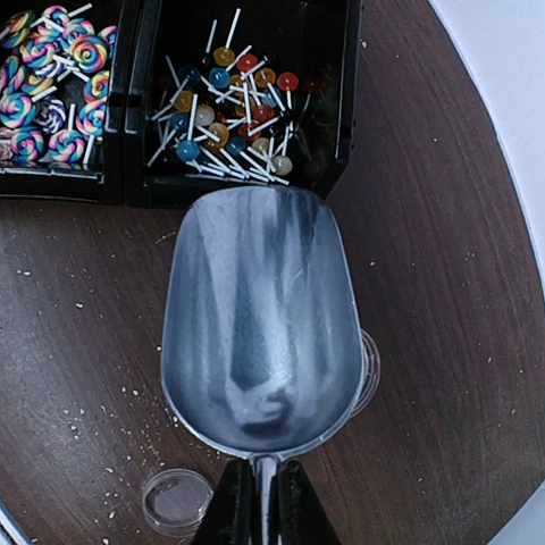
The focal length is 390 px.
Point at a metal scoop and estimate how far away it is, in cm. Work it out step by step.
Location: (265, 369)
Edge pixels: (162, 366), (362, 366)
Size in the image = 362 - 162 = 200 px
Physical size ≈ 5.6 cm
Distance from the camera = focal length * physical size / size in the image = 390 * 5.6 / 200 = 10.9 cm
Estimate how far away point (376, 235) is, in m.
0.37
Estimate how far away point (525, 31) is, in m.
0.35
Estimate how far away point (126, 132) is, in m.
0.19
